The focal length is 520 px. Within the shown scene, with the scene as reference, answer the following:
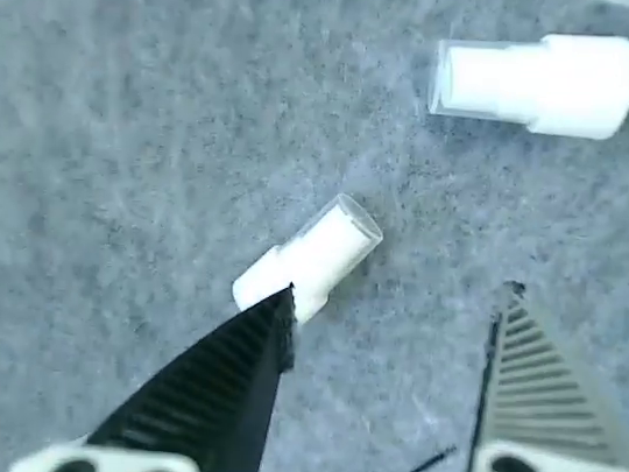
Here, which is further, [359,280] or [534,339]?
[359,280]

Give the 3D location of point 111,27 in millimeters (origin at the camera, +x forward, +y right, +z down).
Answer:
(135, -52, -54)

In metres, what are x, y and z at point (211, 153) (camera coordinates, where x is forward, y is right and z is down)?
(0.146, -0.029, -0.023)

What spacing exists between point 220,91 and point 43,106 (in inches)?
2.00

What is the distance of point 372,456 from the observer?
186 millimetres

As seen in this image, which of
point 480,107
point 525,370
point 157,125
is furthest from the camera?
point 157,125

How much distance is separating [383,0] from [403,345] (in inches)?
3.93

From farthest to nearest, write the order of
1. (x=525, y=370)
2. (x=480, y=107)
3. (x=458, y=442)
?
(x=458, y=442)
(x=480, y=107)
(x=525, y=370)

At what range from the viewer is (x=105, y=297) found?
17.0cm

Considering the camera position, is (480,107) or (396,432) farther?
(396,432)

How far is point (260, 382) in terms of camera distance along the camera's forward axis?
0.10 meters

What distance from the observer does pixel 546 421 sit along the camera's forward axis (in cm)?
8.3

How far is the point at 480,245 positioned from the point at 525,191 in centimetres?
1.9

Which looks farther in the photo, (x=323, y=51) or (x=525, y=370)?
(x=323, y=51)

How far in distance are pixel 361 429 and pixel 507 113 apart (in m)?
0.12

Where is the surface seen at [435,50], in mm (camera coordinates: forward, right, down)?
(130, 30, -46)

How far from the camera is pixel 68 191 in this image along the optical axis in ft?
0.51

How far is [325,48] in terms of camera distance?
0.13 metres

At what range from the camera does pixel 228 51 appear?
0.13 m

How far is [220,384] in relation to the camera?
0.320 ft

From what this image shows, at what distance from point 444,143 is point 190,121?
0.225 ft

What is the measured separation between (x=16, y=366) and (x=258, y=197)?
11.1cm

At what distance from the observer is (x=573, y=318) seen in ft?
0.51
